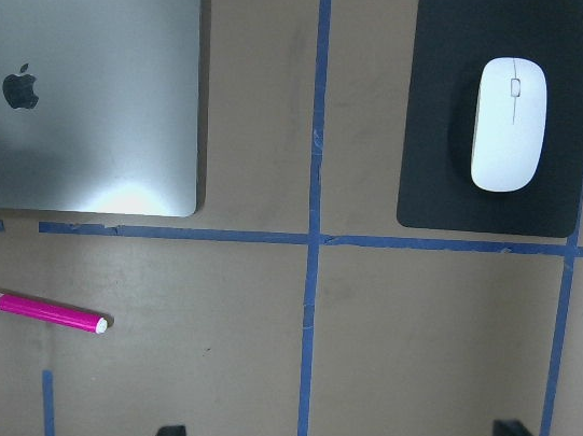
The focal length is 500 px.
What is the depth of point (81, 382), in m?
0.481
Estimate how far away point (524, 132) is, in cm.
42.2
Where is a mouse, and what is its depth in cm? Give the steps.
Pixel: (511, 98)
Edge pixels: (502, 191), (516, 58)
Span in pixels = sqrt((516 - 502)**2 + (191 - 58)**2) = 134 px
Real span ~ 11.1 cm
Distance = focal length * real span / span in pixels = 500 * 11.1 / 134 = 41.4 cm
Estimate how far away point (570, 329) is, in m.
0.476
